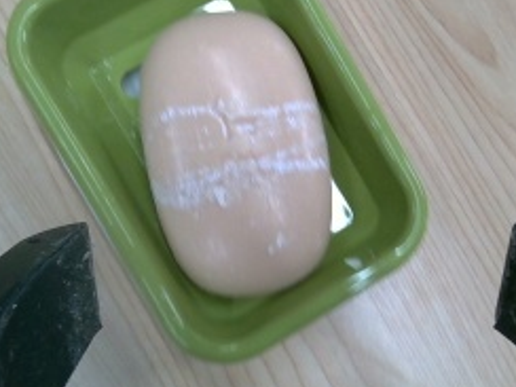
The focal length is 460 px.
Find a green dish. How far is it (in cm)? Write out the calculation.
Position in the image: (87, 24)
Edges: (90, 203), (348, 55)
Apparent size = sqrt((348 - 90)^2 + (203 - 55)^2) = 297 px
True size: about 9.0 cm
Distance = focal length * true size / apparent size = 460 * 9.0 / 297 = 13.9 cm
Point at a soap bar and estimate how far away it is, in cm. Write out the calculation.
Position in the image: (233, 136)
Edges: (213, 15), (259, 294)
Apparent size = sqrt((259 - 213)^2 + (294 - 15)^2) = 283 px
True size: about 8.4 cm
Distance = focal length * true size / apparent size = 460 * 8.4 / 283 = 13.7 cm
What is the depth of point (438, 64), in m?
0.184
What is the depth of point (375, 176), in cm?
15.3
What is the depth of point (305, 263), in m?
0.138
